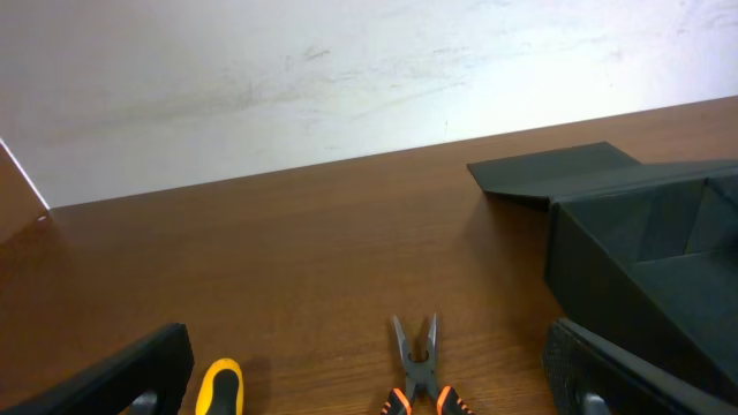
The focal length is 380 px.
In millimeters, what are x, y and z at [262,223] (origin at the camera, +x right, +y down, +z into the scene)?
(-142, 19, 497)

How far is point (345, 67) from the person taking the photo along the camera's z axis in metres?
0.556

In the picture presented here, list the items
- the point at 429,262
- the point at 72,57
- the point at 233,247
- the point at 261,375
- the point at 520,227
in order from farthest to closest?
the point at 72,57, the point at 233,247, the point at 520,227, the point at 429,262, the point at 261,375

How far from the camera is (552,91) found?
588 mm

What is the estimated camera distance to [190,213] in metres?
0.549

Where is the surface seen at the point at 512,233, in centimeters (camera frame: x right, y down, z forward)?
(15.1, 2.7, 39.6)

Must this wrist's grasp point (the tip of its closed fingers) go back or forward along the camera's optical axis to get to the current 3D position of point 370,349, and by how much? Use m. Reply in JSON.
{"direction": "forward", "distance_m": 0.203}

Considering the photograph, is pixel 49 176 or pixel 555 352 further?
pixel 49 176

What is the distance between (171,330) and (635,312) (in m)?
0.236

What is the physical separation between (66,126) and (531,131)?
0.739 metres

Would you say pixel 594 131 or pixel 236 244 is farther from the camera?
pixel 594 131

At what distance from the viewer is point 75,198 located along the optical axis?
2.114 feet

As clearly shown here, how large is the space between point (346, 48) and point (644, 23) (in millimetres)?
438

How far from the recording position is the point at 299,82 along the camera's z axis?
563 millimetres

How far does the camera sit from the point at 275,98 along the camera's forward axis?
1.882 feet

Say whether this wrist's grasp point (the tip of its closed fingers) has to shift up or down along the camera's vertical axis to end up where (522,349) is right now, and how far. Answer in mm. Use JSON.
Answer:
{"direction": "down", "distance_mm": 72}

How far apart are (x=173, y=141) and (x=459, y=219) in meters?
0.468

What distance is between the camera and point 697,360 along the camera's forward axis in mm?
170

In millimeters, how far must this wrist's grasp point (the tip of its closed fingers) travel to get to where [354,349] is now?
220

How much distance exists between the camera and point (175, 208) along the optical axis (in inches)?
22.67

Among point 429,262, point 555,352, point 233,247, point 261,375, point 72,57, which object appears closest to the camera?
point 555,352

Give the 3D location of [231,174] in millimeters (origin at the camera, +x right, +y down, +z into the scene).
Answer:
(-235, -57, 634)

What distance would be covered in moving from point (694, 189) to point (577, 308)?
133mm

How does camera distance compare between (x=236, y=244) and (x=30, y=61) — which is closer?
(x=236, y=244)

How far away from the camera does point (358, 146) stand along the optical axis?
2.039 ft

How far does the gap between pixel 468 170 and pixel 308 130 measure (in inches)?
10.19

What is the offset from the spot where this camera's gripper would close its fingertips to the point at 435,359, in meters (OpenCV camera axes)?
(0.049, 0.076, 0.178)
